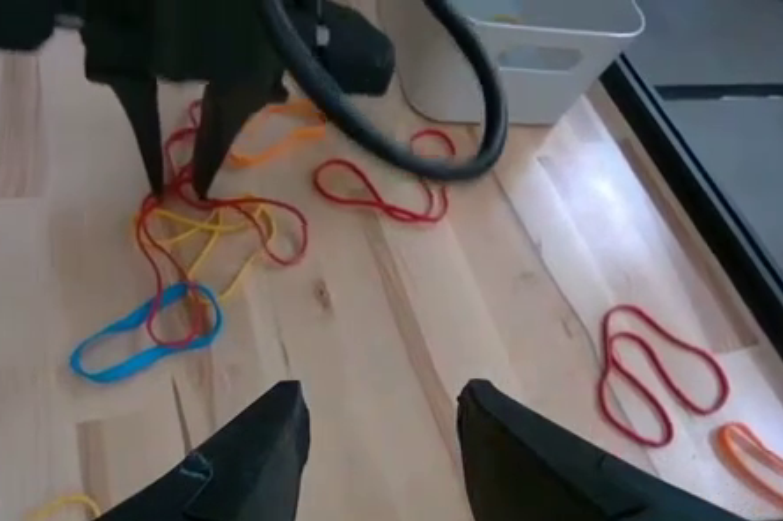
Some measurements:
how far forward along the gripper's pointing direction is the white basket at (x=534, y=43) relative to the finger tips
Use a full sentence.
In the pointing direction, the distance still to close between the jaws and the white basket at (x=534, y=43) is 0.271 meters.
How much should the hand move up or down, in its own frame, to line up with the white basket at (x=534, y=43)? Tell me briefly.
It's 0.086 meters up.
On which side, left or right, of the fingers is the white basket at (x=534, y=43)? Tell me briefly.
The white basket at (x=534, y=43) lies to the gripper's right.
